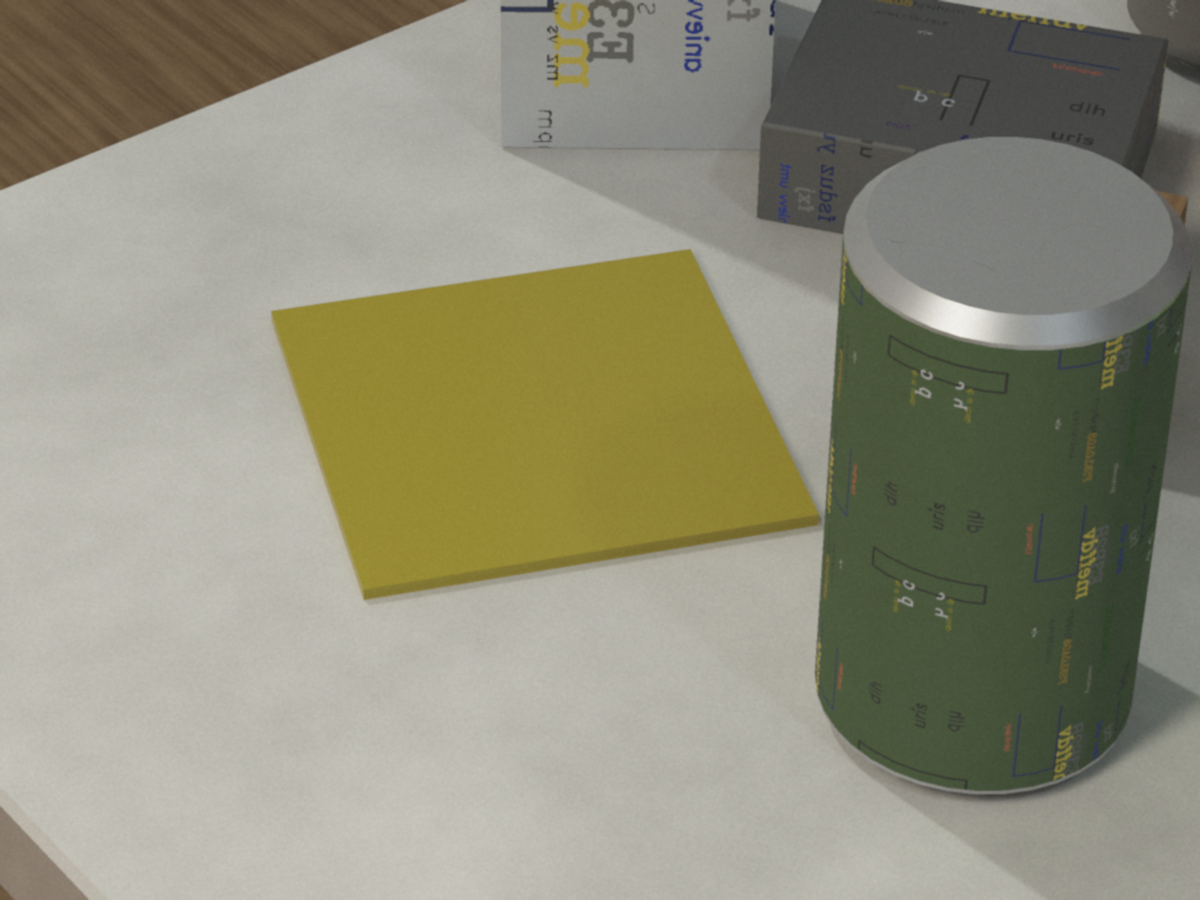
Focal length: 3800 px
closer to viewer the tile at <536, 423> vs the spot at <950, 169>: The spot at <950, 169>.
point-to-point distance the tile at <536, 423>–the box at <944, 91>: 0.141 metres.
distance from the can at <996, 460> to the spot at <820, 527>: 0.129 metres.
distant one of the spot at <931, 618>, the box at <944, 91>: The box at <944, 91>.
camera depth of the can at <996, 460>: 0.712 metres.
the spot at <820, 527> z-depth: 0.838 metres.
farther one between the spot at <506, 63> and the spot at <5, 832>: The spot at <506, 63>.
